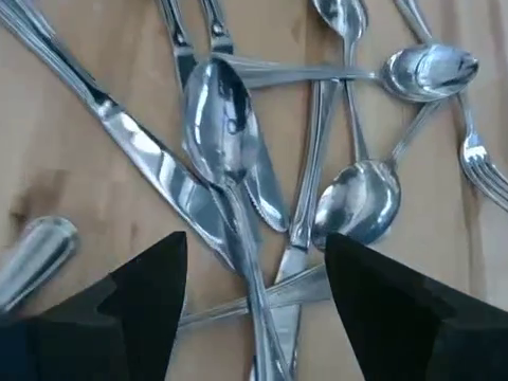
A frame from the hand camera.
Sideways move to line up with the knife at (144, 148), please. Round it. Something like 5 cm to the left.
How should I move — left/right, up/down — so the gripper aims at the spoon at (220, 106)? Round it. Needs 1 cm to the left and 4 cm up to point at the spoon at (220, 106).
How much approach distance remains between the fingertips and the knife at (144, 148)? Round it. Still 6 cm.
Tell me whether the jaws would still fall short of the spoon at (220, 106) once pushed 13 cm along their axis. (Y/N) N
